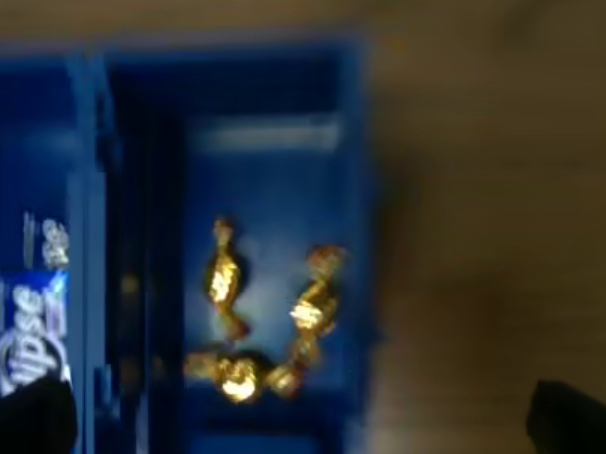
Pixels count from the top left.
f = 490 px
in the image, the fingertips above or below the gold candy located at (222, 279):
Below
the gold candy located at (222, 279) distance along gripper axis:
0.13 metres
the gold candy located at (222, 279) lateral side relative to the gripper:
Left
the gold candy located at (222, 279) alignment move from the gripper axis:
0.04 metres left, 0.06 metres down
